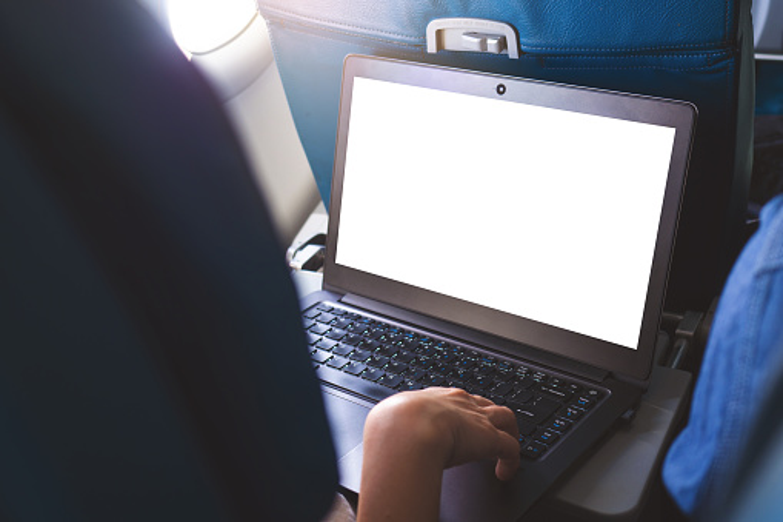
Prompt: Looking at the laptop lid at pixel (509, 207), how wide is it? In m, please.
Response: I'd say 0.331 m.

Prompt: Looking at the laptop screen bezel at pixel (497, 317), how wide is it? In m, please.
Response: I'd say 0.333 m.

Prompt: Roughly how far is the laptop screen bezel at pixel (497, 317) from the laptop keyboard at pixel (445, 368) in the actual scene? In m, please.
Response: approx 0.077 m

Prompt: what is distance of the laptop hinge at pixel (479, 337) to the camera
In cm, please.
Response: Around 125.6 cm.

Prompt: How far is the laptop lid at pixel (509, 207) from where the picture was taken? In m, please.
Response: It's roughly 1.230 m from the lens.

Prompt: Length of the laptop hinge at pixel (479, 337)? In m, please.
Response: Best guess, 0.264 m.

